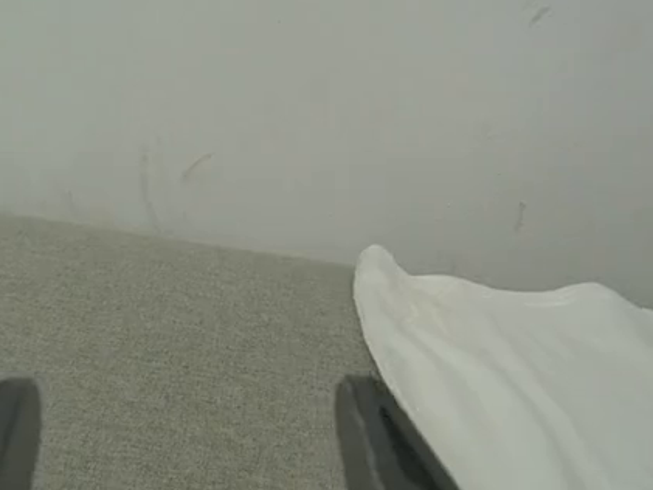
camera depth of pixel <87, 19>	50 cm
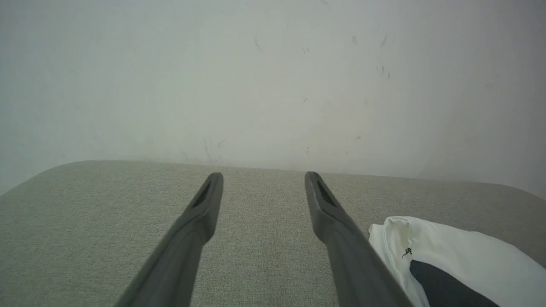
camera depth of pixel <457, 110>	51 cm
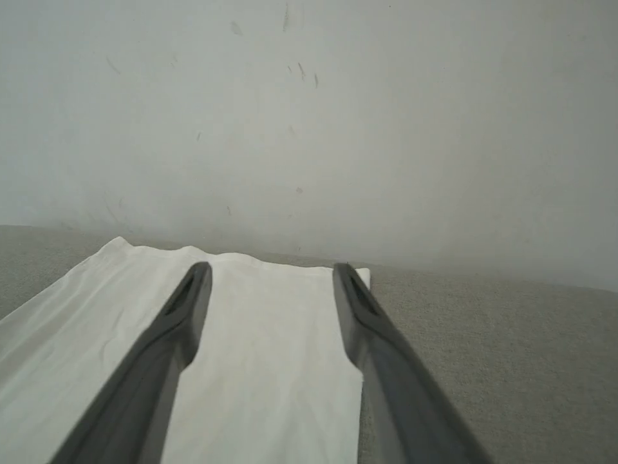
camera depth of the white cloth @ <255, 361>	27 cm
